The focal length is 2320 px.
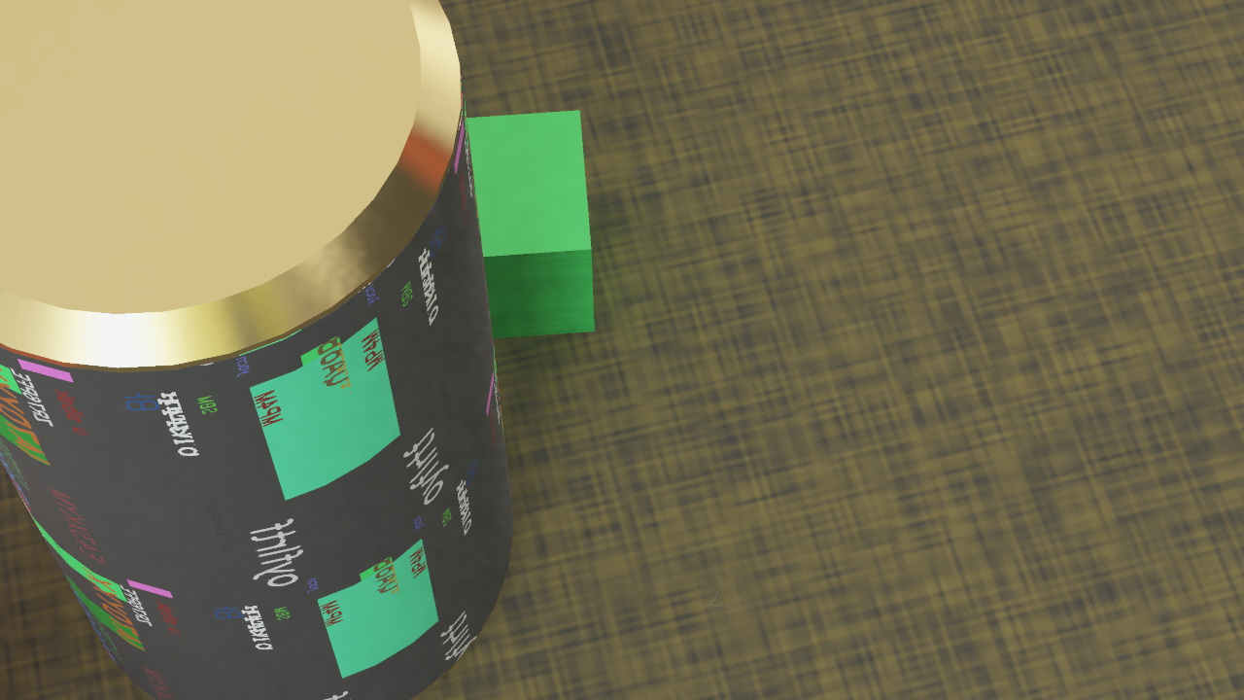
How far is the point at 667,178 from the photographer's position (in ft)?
1.27

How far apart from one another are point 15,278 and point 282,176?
0.096 feet

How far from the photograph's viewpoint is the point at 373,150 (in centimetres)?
24.5

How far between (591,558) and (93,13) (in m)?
0.13

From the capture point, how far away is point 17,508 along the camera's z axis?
14.17 inches

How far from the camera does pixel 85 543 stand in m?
0.29

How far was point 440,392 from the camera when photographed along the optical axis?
277 millimetres

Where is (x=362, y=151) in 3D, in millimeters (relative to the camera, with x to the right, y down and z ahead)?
(-27, -21, 245)

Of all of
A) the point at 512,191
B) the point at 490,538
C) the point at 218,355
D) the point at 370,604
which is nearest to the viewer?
the point at 218,355

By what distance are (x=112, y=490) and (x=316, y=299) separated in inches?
1.68

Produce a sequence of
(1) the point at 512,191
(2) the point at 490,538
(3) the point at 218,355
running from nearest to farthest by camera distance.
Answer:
(3) the point at 218,355, (2) the point at 490,538, (1) the point at 512,191

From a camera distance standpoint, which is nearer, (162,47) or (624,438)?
(162,47)

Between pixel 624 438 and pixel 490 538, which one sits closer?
pixel 490 538

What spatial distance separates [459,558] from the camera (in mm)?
317

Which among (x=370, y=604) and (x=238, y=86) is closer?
(x=238, y=86)

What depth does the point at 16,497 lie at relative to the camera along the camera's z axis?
36.1 centimetres

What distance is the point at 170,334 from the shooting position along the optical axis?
0.24 meters

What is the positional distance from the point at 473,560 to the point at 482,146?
0.234 ft

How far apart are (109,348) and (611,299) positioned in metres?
0.15

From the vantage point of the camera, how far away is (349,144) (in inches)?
9.67

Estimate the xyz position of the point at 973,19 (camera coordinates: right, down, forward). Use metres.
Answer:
(0.061, -0.057, 0.403)

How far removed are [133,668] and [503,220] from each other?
0.09m

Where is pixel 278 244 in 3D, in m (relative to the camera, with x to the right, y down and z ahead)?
(-0.035, -0.011, 0.240)
